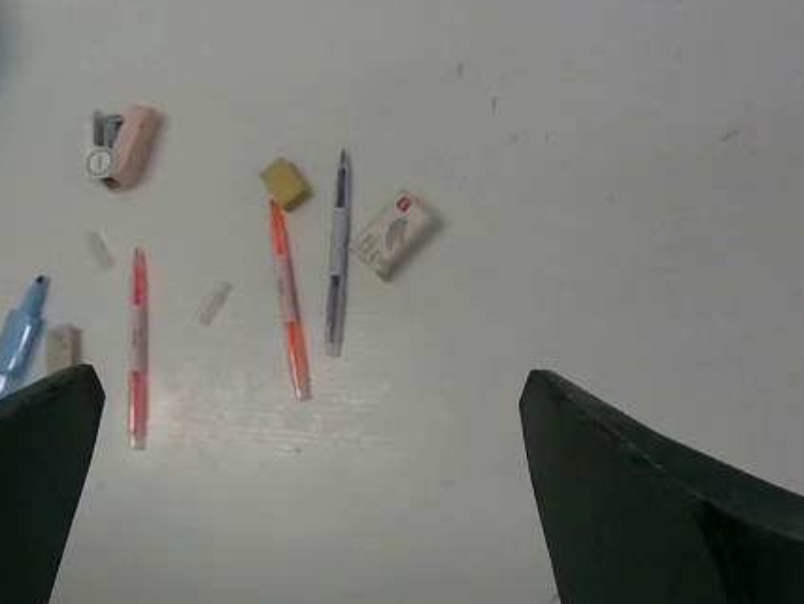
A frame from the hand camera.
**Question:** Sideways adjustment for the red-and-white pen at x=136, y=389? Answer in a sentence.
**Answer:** I need to move sideways to line up with the red-and-white pen at x=136, y=389, and the move is 5.4 inches left.

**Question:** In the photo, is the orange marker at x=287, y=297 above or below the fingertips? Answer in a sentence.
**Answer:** The orange marker at x=287, y=297 appears above the fingertips in the photo.

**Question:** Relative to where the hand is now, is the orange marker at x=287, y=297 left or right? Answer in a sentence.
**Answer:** To center on the orange marker at x=287, y=297, the arm must translate left.

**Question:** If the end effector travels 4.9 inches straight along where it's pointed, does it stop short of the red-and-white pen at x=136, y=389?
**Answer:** yep

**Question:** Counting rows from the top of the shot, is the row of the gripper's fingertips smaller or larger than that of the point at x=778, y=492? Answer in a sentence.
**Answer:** The row number is smaller for the gripper's fingertips.

